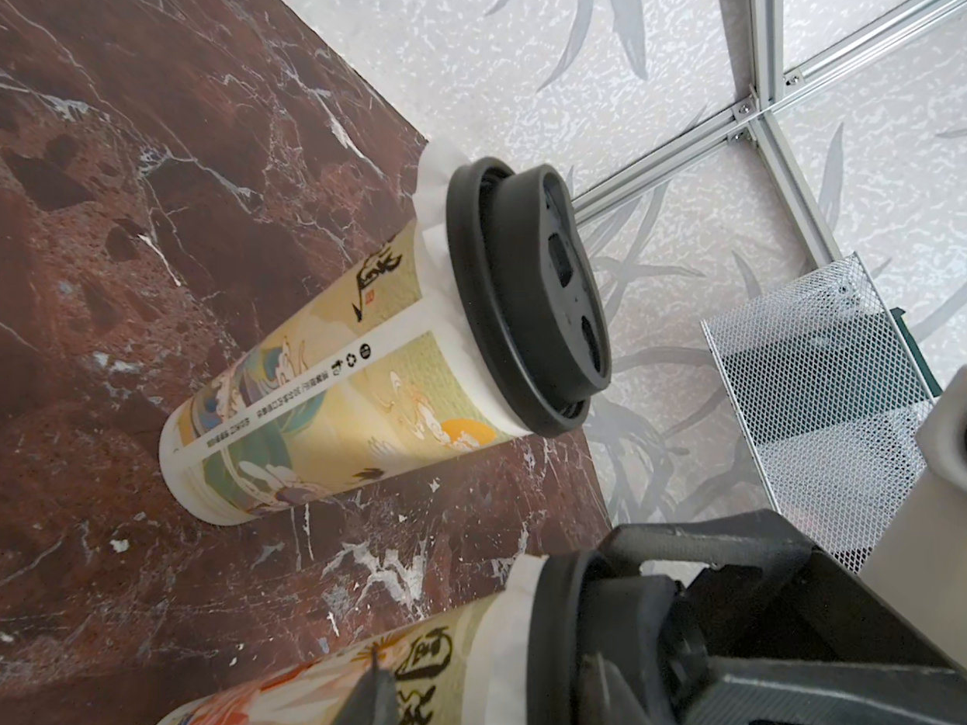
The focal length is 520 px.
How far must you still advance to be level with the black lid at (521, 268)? It's 8.0 cm.
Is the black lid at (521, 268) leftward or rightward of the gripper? Should be right.
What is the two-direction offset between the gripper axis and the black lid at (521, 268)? You'd move 1.0 cm to the right and 5.3 cm up.
